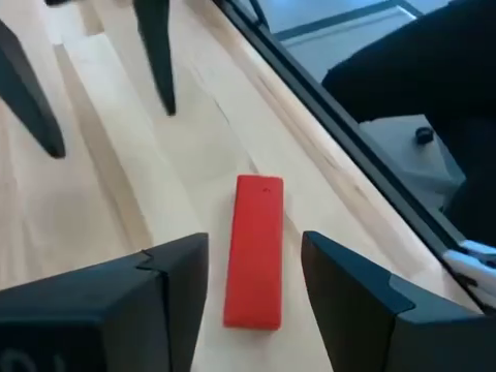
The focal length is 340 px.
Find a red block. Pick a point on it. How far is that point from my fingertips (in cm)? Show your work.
Where the fingertips would meet: at (254, 248), depth ≈ 11.0 cm
Red block: at (253, 296), depth ≈ 14.5 cm
Ahead = object depth - fingertip depth = 14.5 - 11.0 = 3.5 cm
Right of the fingertips ≈ 0.3 cm
Down from the fingertips ≈ 2.7 cm
Total distance = √(ahead² + right² + down²) = √(3.5² + 0.3² + 2.7²) = 4.4 cm
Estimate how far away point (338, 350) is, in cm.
7.9
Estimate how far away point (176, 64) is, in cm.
25.6
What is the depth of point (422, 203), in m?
0.182
